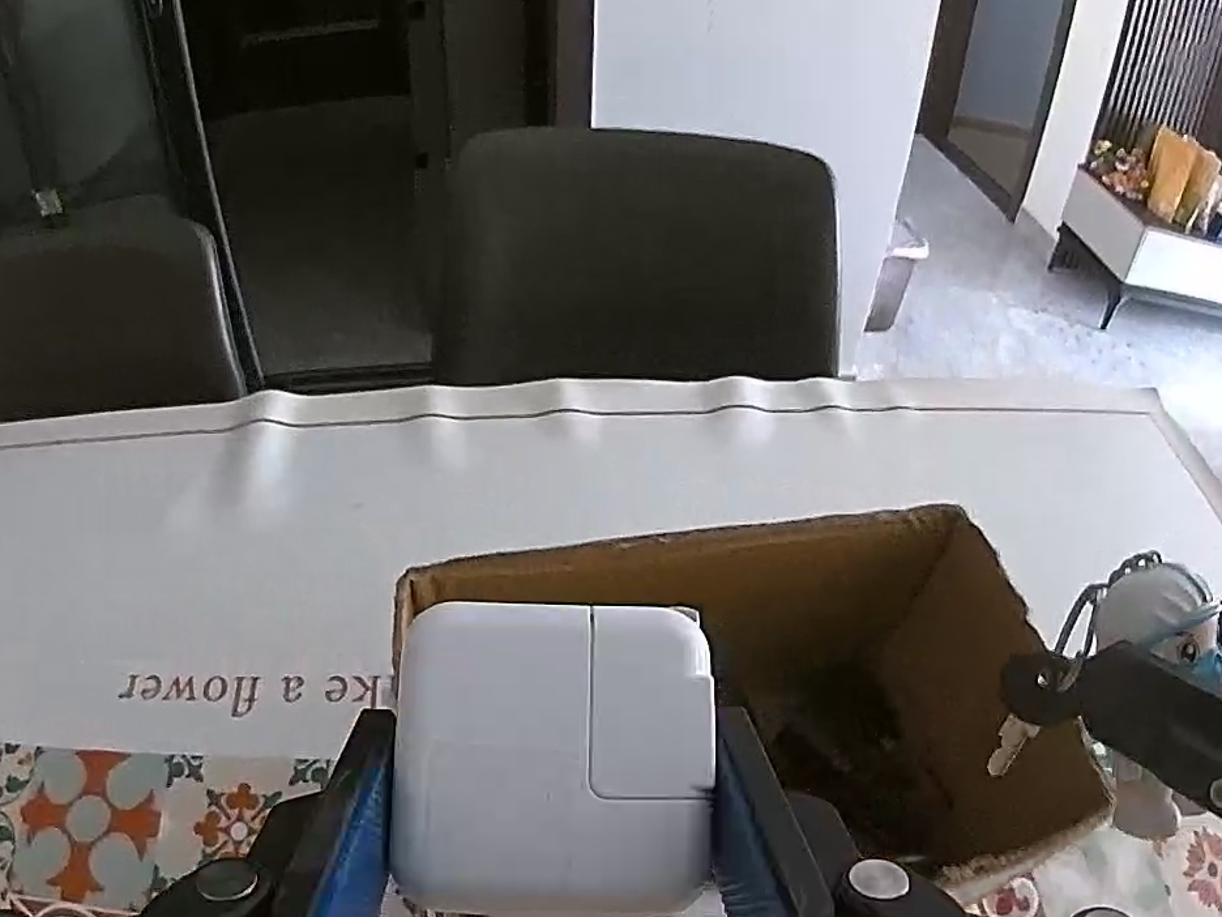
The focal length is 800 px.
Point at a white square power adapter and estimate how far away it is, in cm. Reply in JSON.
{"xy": [554, 751], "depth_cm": 10.2}
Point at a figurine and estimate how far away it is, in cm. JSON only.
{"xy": [1154, 614], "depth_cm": 11.1}
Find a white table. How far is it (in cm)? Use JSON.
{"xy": [169, 529], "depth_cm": 50.4}
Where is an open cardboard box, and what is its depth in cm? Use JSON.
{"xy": [900, 581], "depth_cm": 33.6}
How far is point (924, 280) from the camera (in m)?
2.14
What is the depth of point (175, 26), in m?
1.09
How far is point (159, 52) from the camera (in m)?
1.13
